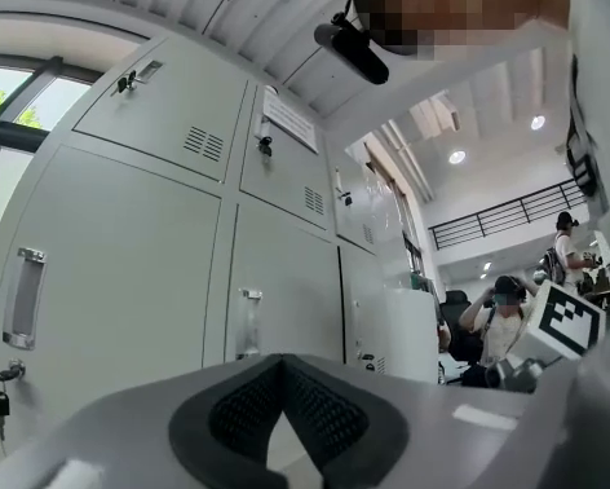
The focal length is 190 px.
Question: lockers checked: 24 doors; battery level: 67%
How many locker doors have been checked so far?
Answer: 24 doors.

Question: Depth to the white panel at (x=407, y=334), please. (Unit: metres) Answer in a sentence.
Answer: The z-distance from the camera to the white panel at (x=407, y=334) is 0.61m.

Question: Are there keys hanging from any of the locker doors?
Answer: Yes, keys hang from the locks on several of the doors.

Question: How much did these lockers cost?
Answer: The photo can't tell me that.

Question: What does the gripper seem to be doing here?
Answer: It seems to be held or moved near a row of metal lockers, with nothing visibly in its grasp.

